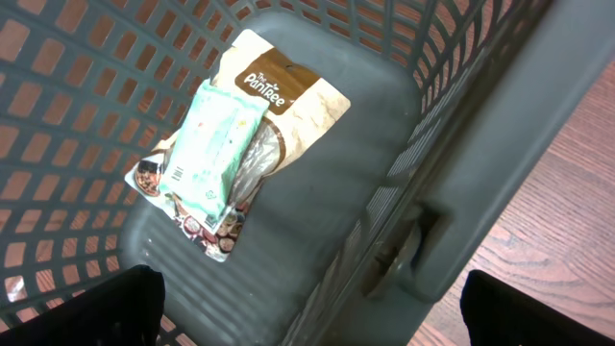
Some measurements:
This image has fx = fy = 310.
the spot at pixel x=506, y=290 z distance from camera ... 3.0 in.
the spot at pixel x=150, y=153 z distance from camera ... 13.1 in.
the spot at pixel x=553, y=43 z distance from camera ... 2.8 in.
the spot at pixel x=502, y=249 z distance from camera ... 12.3 in.
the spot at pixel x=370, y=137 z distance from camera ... 12.5 in.
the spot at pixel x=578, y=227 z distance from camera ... 11.7 in.
